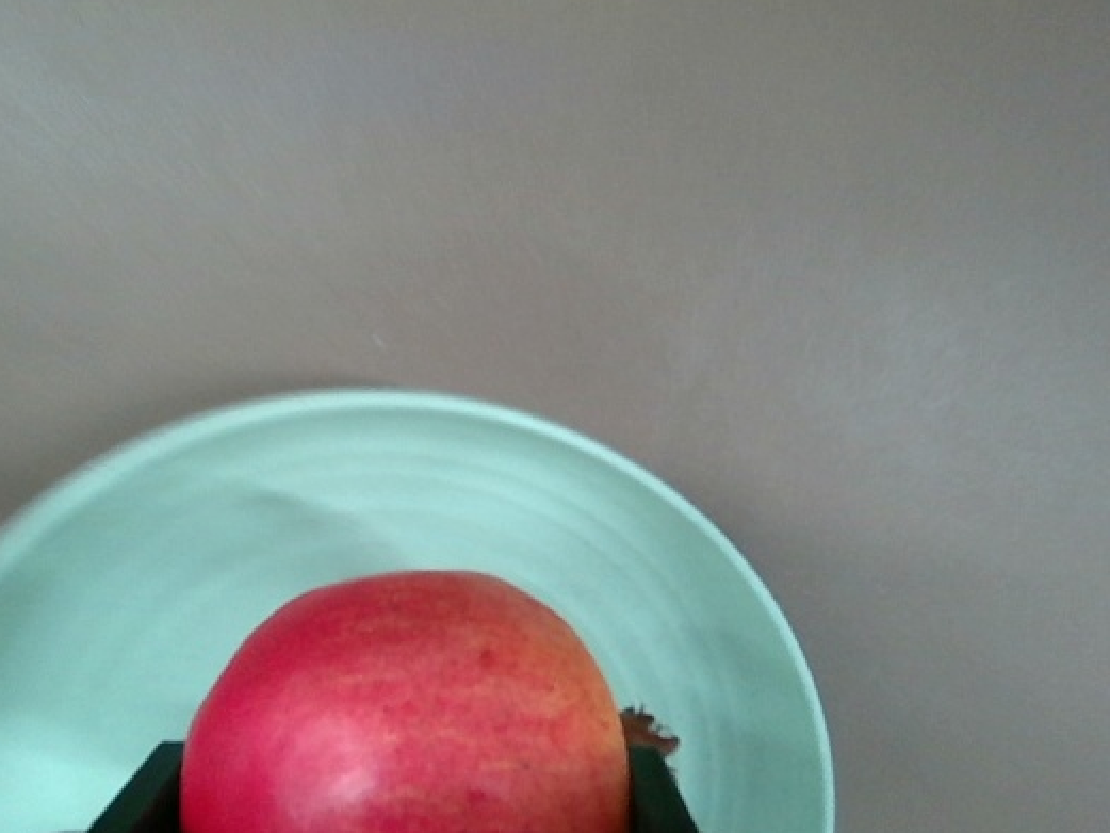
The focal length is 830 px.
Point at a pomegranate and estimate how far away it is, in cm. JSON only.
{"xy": [405, 789], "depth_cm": 11.7}
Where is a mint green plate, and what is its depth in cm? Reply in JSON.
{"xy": [73, 646], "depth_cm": 19.3}
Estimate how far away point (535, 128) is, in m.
0.20
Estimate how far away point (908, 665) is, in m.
0.23
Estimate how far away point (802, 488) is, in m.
0.22
